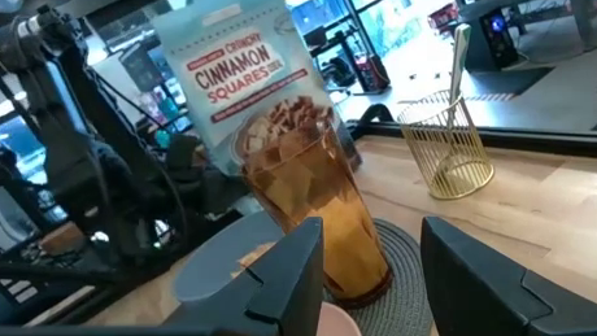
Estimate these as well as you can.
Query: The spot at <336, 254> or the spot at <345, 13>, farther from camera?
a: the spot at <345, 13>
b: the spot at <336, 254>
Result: a
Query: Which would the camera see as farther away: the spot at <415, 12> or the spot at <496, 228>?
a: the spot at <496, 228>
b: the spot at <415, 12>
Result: b
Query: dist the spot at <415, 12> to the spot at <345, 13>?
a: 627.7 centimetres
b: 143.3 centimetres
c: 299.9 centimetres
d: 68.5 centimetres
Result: d
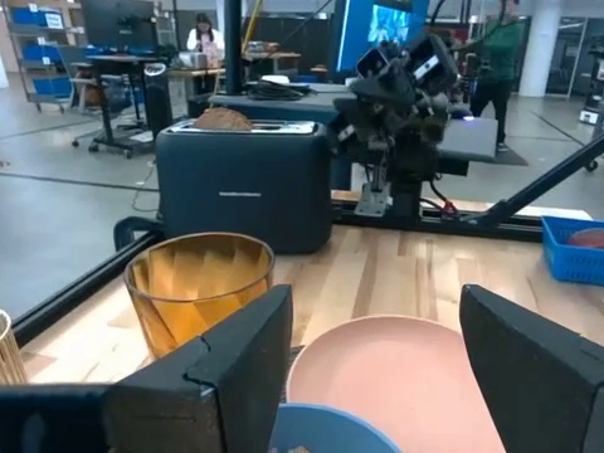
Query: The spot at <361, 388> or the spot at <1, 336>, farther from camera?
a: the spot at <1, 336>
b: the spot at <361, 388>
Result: b
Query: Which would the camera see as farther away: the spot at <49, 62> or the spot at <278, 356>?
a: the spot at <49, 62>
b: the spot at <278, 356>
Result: a
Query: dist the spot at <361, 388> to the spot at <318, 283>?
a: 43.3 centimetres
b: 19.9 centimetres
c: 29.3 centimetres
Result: b
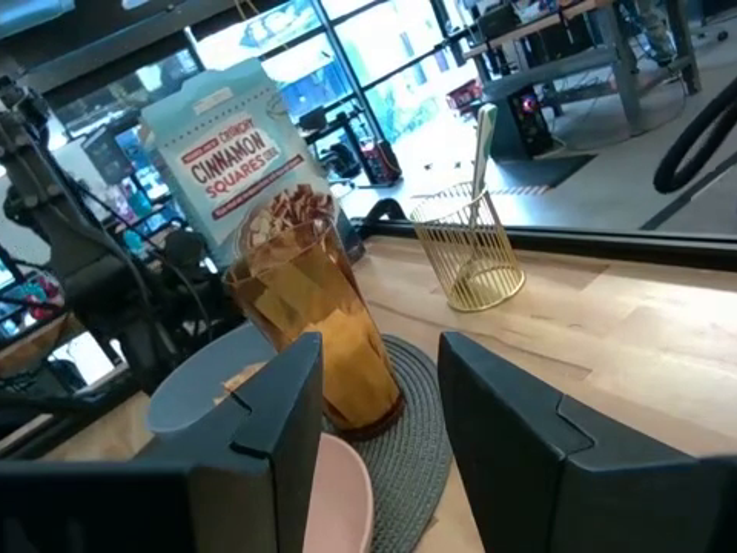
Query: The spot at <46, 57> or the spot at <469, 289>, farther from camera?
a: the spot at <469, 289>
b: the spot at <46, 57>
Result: b
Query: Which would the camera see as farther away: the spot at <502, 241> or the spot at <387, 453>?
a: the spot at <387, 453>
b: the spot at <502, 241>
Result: b
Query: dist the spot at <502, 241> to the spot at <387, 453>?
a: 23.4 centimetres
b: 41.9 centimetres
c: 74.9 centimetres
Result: a
